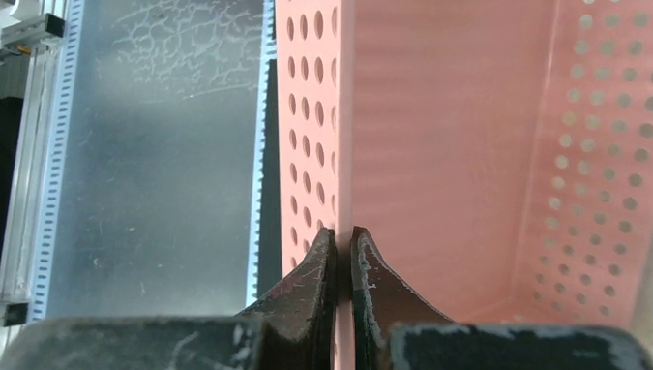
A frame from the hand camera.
<question>Point (x=156, y=272) is how far from the camera?</question>
<answer>~50.9 cm</answer>
<question>the depth at point (x=442, y=295)?</question>
<answer>~26.2 cm</answer>
<question>What is the depth value of point (x=563, y=13)?</question>
<answer>~24.3 cm</answer>
<question>Estimate the true distance between point (x=563, y=13) and point (x=422, y=81).</question>
<answer>~11.1 cm</answer>
<question>distance camera point (x=418, y=209)</question>
<answer>~23.5 cm</answer>
